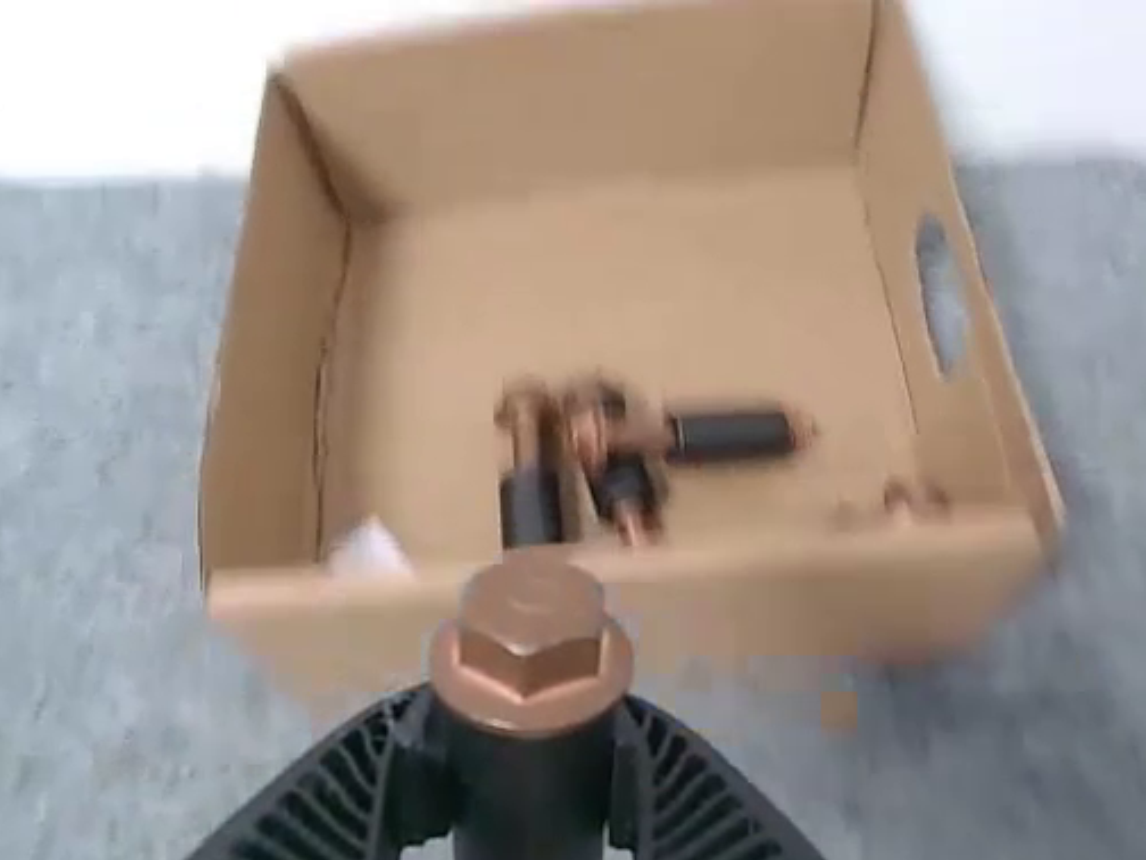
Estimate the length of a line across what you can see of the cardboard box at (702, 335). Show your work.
Real span ≈ 19.9 cm
Endpoints: (218, 367), (994, 316)
Apparent span = √((994 - 218)² + (367 - 316)²) = 778 px
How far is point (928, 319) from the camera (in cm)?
30.7
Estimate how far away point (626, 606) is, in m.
0.24
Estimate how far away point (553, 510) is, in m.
0.30
